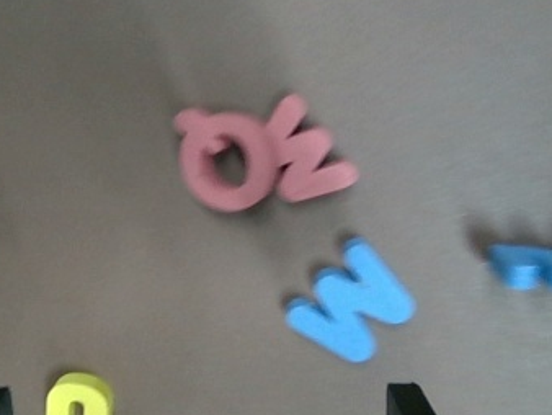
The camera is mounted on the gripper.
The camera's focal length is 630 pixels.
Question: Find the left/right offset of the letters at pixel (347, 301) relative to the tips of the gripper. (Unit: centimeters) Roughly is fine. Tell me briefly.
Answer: Just about 5 cm right.

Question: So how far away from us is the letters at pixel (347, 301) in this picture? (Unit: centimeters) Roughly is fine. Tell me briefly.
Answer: Estimated at 21 cm.

